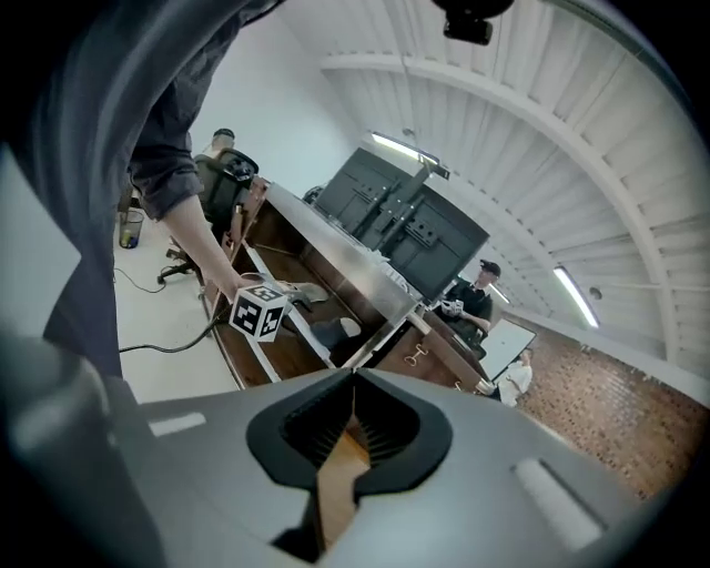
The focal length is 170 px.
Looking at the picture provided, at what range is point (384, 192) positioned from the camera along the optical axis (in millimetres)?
970

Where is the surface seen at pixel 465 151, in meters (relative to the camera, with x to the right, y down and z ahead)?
(1.419, -1.711, 1.609)

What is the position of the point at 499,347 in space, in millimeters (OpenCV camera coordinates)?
(2197, 993, 2002)

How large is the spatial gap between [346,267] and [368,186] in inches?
34.76

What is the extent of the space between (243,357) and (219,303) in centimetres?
34.7

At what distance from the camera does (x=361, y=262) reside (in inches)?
16.68

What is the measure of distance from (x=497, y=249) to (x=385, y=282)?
420.5 centimetres

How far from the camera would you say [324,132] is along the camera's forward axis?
2146mm

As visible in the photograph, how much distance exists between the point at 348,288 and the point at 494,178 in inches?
96.78

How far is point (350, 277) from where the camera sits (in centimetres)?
43.4

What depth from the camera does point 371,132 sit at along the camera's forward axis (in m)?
2.45

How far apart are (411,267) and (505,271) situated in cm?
417.2

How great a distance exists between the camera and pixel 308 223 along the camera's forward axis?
50.6cm

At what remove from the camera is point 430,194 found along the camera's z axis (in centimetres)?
98.4

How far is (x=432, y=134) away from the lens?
172.9 centimetres

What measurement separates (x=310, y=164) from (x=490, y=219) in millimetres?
3325

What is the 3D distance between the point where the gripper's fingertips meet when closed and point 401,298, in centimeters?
29.6

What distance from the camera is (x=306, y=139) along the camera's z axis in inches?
80.96

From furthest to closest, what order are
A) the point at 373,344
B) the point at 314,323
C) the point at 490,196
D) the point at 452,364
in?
1. the point at 490,196
2. the point at 314,323
3. the point at 373,344
4. the point at 452,364

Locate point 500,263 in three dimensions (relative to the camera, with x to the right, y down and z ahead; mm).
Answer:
(3565, -481, 3358)

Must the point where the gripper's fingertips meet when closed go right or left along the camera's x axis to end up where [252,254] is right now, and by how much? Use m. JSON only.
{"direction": "left", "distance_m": 0.457}

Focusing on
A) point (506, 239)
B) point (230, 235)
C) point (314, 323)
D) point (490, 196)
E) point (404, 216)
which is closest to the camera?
point (314, 323)

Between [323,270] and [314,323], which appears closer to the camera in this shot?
[314,323]

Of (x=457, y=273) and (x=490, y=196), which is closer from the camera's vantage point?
(x=457, y=273)

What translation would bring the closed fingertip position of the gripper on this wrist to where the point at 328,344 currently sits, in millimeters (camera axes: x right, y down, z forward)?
(-81, 148, 417)

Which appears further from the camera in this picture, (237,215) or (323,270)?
(323,270)

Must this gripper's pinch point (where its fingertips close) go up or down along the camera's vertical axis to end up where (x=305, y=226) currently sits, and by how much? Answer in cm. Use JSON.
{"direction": "up", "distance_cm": 23.3}
